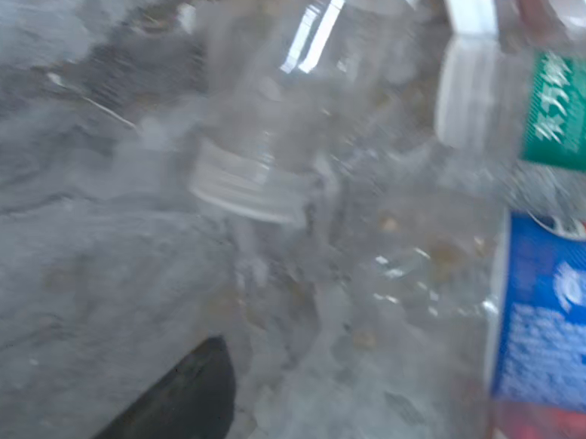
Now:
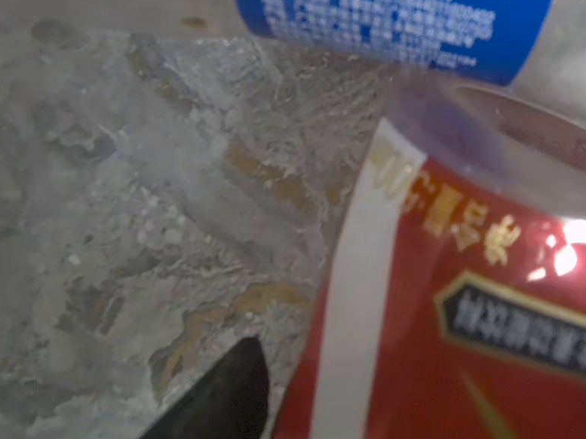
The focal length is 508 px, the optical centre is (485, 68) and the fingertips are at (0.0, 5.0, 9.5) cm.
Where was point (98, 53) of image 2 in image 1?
[367, 389]
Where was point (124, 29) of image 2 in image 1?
[382, 373]
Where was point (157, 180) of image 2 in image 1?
out of view
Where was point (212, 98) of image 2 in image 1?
[428, 416]
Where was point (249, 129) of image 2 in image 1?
[448, 436]
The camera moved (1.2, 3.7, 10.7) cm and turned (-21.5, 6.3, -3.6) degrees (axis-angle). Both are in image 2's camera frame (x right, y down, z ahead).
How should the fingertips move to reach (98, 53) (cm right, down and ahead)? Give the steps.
In image 1: (367, 389)
Lens distortion: small
Without the rotation = (367, 389) rotated by (21.5, -6.3, 3.6) degrees = (315, 162)
Disparity in x = 315 - 98 = 217 px
Pixels from centre = 315 - 485 = -170 px
Depth = (focal length · move right - pixels from centre · move ahead) / disparity = (508 · 1.2 - (-170) · 10.7) / 217 = (609.6 - (-1819)) / 217 = 2428.6 / 217 = 11.2 cm
Right of the camera = (x - centre x) · depth / focal length = (98 - 485) · 11.2 / 508 = -8.5 cm
Down from the camera = (y - centre y) · depth / focal length = (53 - 68) · 11.2 / 508 = -0.3 cm
Offset = (right, down, depth) - fingertips = (-8.5, -0.3, 11.2) - (0.0, 5.0, 9.5) = (-8.5, -5.3, 1.7) cm
Is that point where the fingertips would close? no
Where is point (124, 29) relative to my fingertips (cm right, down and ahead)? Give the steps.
In image 1: (382, 373)
Lens distortion: small
Without the rotation = (382, 373) rotated by (21.5, -6.3, 3.6) degrees = (328, 150)
Disparity in x = 328 - 124 = 204 px
Pixels from centre = 328 - 485 = -157 px
Depth = (focal length · move right - pixels from centre · move ahead) / disparity = (508 · 1.2 - (-157) · 10.7) / 204 = (609.6 - (-1679.9)) / 204 = 2289.5 / 204 = 11.2 cm
Right of the camera = (x - centre x) · depth / focal length = (124 - 485) · 11.2 / 508 = -8.0 cm
Down from the camera = (y - centre y) · depth / focal length = (29 - 68) · 11.2 / 508 = -0.9 cm
Offset = (right, down, depth) - fingertips = (-8.0, -0.9, 11.2) - (0.0, 5.0, 9.5) = (-8.0, -5.9, 1.7) cm
Is that point where the fingertips would close? no
